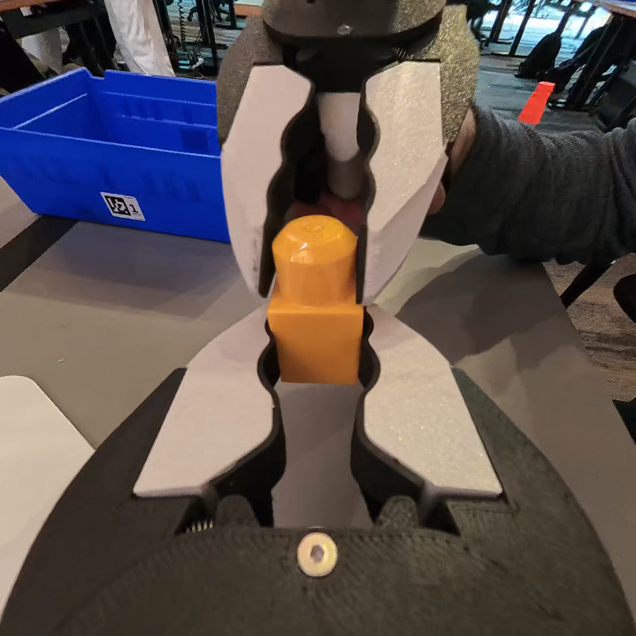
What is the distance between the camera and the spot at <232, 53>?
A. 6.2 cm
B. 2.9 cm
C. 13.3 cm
C.
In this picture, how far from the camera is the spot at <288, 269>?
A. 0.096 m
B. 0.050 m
A.
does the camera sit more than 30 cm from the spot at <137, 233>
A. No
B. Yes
B.
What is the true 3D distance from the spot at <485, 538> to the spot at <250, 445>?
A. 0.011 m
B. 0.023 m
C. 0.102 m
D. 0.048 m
D.
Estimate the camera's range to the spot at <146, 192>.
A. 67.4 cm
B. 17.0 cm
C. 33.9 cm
C.
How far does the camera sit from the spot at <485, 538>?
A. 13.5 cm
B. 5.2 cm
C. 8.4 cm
B.
